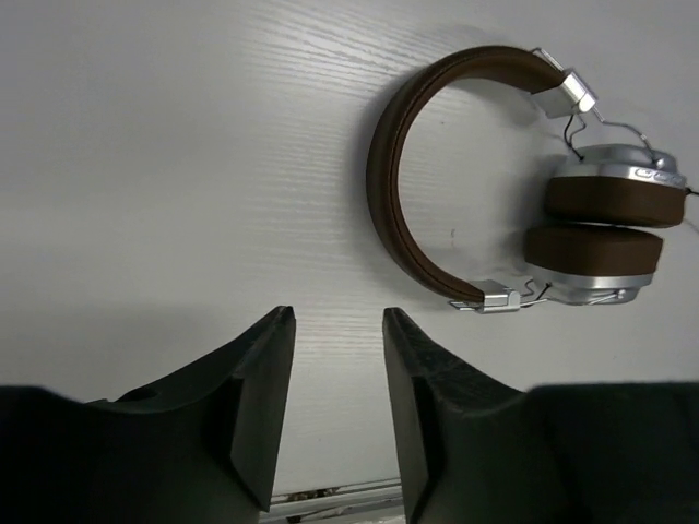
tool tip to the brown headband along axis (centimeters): 15.9
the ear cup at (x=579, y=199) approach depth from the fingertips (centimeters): 11.7
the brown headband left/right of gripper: right
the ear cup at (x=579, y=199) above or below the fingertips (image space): above
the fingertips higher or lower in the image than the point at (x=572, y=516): higher
